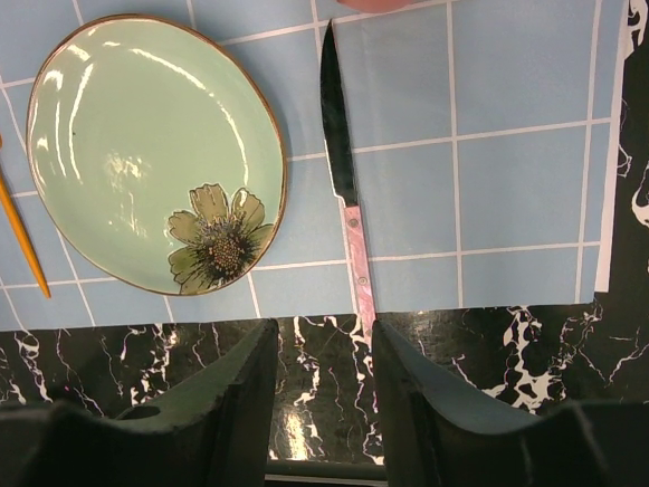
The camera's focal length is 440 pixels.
(1) If this image were projected onto a see-through screen, is the pale green flower-printed plate at [153, 144] on the left or right for viewers behind the screen?
Solution: Right
(2) Which image half, left or right, should the arm drop a lid in so it shares a side with the pale green flower-printed plate at [153, 144]?
Solution: Left
